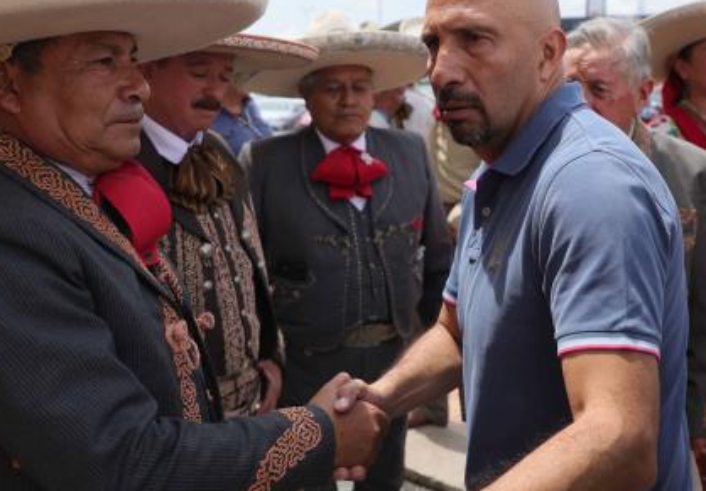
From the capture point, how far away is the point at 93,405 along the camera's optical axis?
1.67 meters

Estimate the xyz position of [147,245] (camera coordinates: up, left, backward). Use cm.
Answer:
(0, 52, -216)

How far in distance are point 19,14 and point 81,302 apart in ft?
2.03

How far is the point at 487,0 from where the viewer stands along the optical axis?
1937mm

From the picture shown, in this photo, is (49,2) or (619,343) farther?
(49,2)

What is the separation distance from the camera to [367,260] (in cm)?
363

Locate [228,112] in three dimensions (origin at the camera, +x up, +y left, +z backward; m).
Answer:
(0.95, 0.88, -5.93)

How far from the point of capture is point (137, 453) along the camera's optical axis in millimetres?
1715

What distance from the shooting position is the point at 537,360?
173 centimetres

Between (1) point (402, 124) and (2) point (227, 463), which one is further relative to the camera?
(1) point (402, 124)

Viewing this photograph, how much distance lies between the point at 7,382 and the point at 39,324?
12 cm

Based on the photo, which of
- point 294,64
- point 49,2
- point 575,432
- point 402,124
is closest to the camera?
point 575,432

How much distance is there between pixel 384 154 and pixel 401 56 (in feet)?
1.61

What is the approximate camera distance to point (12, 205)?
1758mm

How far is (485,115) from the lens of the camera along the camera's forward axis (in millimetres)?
1968

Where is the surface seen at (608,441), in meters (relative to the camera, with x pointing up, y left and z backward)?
(-0.34, -0.44, -1.41)

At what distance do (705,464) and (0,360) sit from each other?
285 centimetres

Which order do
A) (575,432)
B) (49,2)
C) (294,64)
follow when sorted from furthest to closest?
(294,64)
(49,2)
(575,432)

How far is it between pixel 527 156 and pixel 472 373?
0.51 metres

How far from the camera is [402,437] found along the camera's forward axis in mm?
3642

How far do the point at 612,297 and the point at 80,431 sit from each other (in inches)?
40.9

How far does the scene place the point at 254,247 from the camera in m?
3.16

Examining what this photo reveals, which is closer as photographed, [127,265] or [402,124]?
[127,265]
